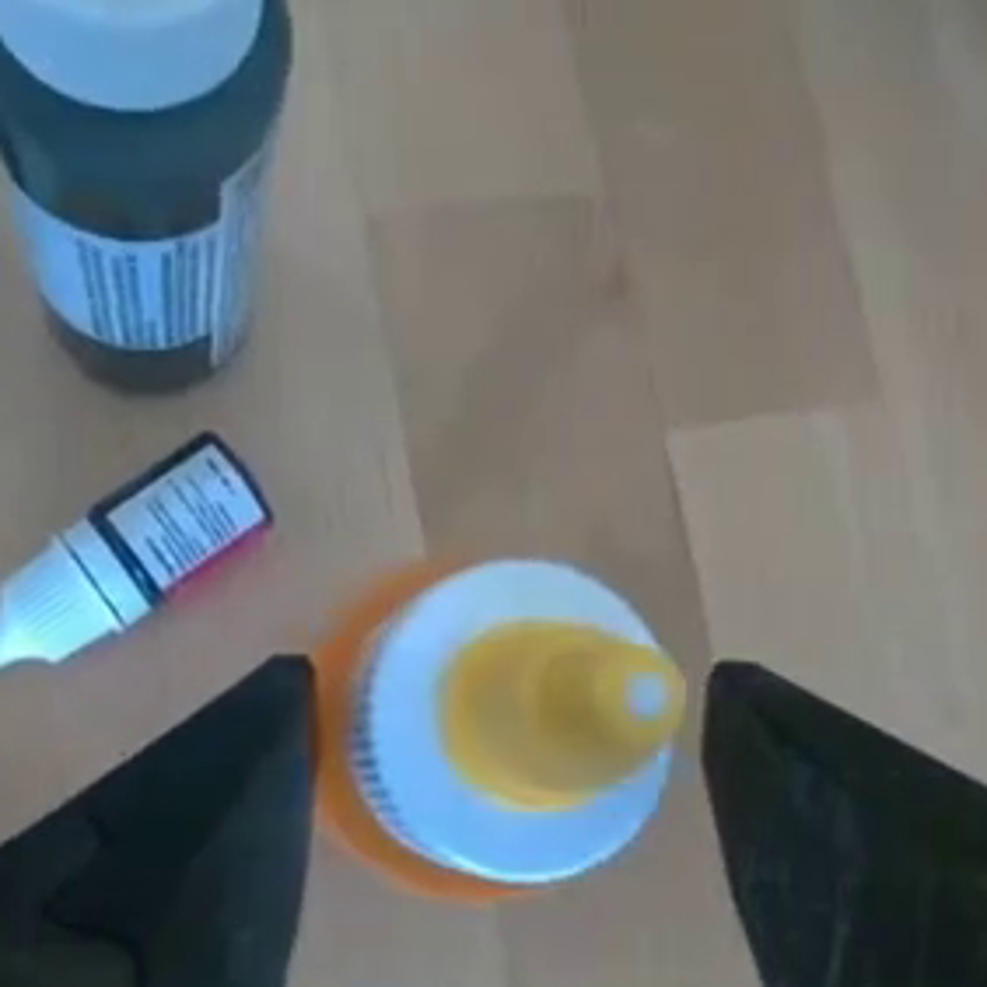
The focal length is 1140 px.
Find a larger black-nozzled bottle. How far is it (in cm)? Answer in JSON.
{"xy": [120, 5], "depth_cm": 10.2}
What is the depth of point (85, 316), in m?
0.159
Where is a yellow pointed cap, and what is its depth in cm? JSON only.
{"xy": [565, 698], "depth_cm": 8.8}
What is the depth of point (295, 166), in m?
0.203
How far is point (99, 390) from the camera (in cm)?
18.8
